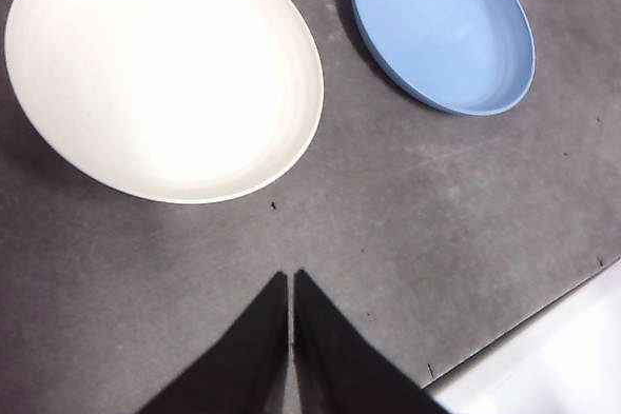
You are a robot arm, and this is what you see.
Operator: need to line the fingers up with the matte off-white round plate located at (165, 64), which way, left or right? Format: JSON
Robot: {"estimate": "left"}
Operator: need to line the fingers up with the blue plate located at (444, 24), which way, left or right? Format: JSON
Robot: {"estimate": "right"}
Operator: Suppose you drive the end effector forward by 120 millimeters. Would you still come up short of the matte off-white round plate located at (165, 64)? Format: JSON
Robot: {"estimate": true}
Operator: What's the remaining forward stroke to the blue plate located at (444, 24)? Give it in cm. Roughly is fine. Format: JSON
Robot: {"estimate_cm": 38}
